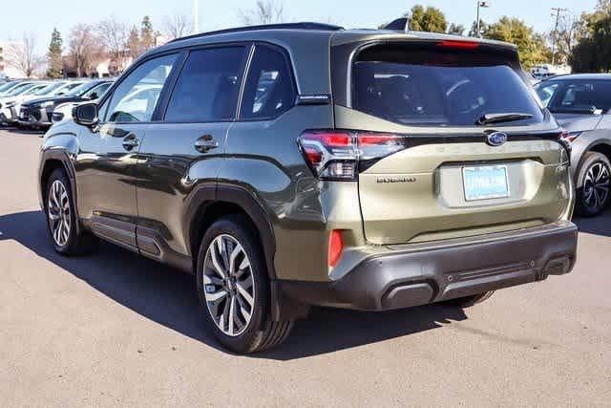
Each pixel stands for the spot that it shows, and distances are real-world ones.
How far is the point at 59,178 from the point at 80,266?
33.1 inches

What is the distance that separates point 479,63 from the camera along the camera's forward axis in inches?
171

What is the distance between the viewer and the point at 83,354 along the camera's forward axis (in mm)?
4379

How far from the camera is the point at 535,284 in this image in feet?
19.3

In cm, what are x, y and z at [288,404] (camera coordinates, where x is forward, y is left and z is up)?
(369, 8, -99)

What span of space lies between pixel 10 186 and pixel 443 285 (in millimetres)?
9160

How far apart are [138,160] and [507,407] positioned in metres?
2.93

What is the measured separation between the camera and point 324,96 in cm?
376

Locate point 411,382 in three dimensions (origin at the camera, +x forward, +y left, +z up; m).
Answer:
(3.95, -0.56, -0.94)

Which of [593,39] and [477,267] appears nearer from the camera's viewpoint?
[477,267]

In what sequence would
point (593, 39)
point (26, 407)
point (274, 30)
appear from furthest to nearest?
point (593, 39), point (274, 30), point (26, 407)

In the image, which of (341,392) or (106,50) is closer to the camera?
(341,392)

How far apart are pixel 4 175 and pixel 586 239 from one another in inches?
375

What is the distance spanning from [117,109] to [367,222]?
291 centimetres

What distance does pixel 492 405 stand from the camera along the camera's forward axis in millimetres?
3676

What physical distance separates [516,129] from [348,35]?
1.07 m

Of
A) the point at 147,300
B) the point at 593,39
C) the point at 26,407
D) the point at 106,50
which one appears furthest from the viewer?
the point at 106,50

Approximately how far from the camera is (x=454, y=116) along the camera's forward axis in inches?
157

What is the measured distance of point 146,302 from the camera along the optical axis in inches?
212

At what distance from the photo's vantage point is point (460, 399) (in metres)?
3.73

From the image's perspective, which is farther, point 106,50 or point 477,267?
point 106,50

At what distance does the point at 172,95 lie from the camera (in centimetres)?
505

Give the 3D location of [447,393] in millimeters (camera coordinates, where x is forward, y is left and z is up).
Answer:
(3812, -719, -959)
